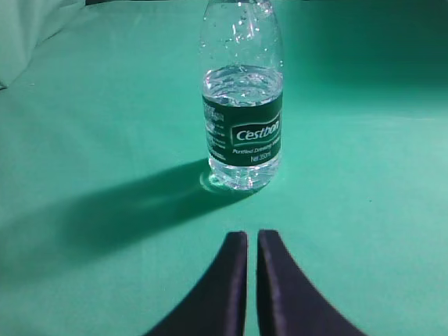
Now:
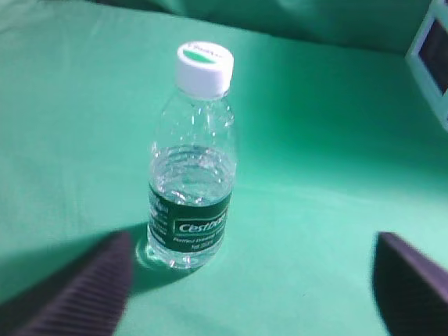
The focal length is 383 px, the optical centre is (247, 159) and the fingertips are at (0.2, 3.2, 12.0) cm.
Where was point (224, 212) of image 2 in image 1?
[277, 119]
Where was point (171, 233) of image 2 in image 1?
[230, 145]
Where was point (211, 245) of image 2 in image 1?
[269, 159]
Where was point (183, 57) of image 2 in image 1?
out of view
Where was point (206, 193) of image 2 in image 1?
[257, 94]
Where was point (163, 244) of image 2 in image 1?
[224, 162]
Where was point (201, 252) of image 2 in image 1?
[260, 167]
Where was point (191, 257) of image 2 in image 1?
[252, 173]
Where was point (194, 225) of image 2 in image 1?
[250, 131]
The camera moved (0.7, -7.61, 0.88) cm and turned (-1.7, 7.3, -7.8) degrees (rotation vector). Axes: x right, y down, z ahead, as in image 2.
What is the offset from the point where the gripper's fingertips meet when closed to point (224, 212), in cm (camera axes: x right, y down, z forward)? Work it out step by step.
In image 1: (277, 119)
Lens distortion: small
With the camera's turn undone = (277, 119) rotated by (1.7, -7.3, 7.8) degrees = (234, 109)
Parallax in y = 109 - 212 = -103 px
Pixels from centre = 109 - 159 = -50 px
Depth = (focal length * move down - pixels from centre * move ahead) / parallax = (383 * (-7.61) - (-50) * 0.88) / (-103) = (-2914.63 - (-44)) / (-103) = -2870.63 / (-103) = 27.9 cm
Right of the camera = (x - centre x) * depth / focal length = (224 - 247) * 27.9 / 383 = -1.7 cm
Down from the camera = (y - centre y) * depth / focal length = (212 - 159) * 27.9 / 383 = 3.9 cm
From the fingertips = (right, down, depth) - fingertips = (-1.7, 3.9, 27.9) - (0.2, 3.2, 12.0) = (-1.9, 0.7, 15.9) cm
Between the fingers? no
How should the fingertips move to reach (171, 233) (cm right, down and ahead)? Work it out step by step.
In image 1: (230, 145)
Lens distortion: small
With the camera's turn undone = (230, 145) rotated by (1.7, -7.3, 7.8) degrees = (184, 128)
Parallax in y = 128 - 233 = -105 px
Pixels from centre = 128 - 159 = -31 px
Depth = (focal length * move down - pixels from centre * move ahead) / parallax = (383 * (-7.61) - (-31) * 0.88) / (-105) = (-2914.63 - (-27.28)) / (-105) = -2887.35 / (-105) = 27.5 cm
Right of the camera = (x - centre x) * depth / focal length = (171 - 247) * 27.5 / 383 = -5.5 cm
Down from the camera = (y - centre y) * depth / focal length = (233 - 159) * 27.5 / 383 = 5.3 cm
From the fingertips = (right, down, depth) - fingertips = (-5.5, 5.3, 27.5) - (0.2, 3.2, 12.0) = (-5.7, 2.1, 15.5) cm
Between the fingers? no
